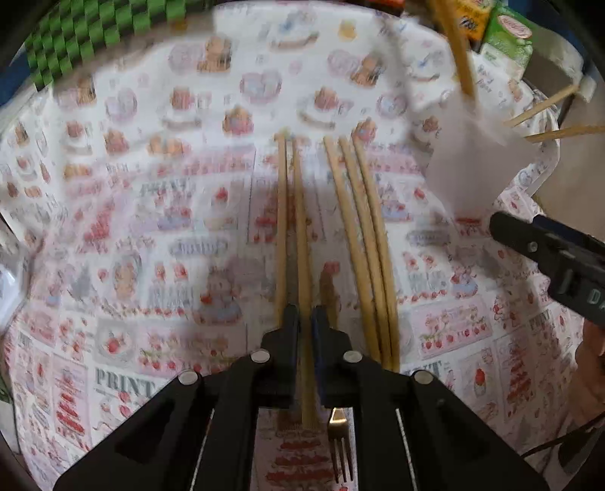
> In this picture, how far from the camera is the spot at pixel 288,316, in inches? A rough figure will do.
It's about 4 in away.
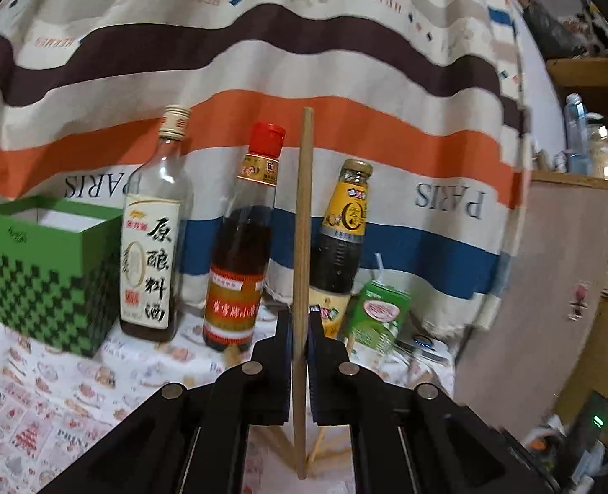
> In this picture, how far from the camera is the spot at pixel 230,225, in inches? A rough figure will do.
It's about 10 in away.
